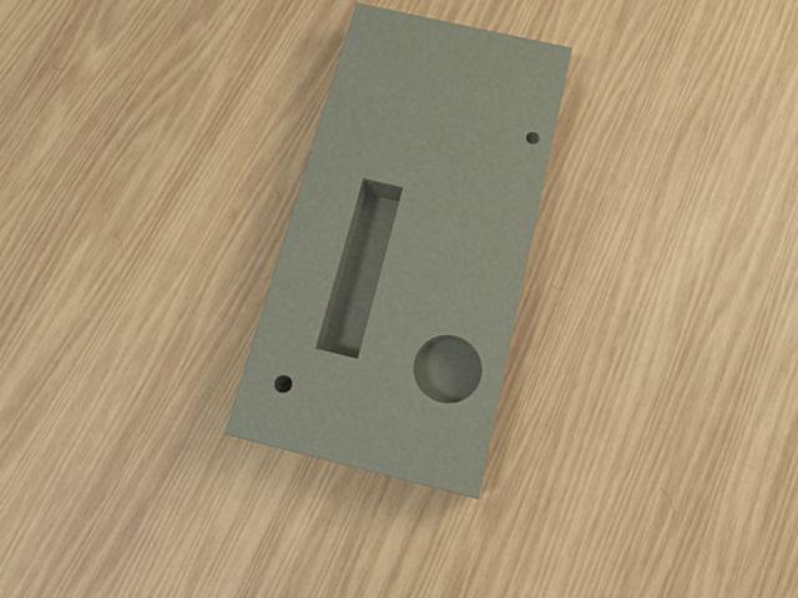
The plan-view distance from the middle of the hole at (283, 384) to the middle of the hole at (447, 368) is 66 millimetres.
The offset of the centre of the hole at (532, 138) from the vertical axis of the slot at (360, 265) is 95 millimetres.
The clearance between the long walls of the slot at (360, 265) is 18 millimetres.
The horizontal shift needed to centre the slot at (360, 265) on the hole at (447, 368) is 56 millimetres.
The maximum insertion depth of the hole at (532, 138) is 5 millimetres.
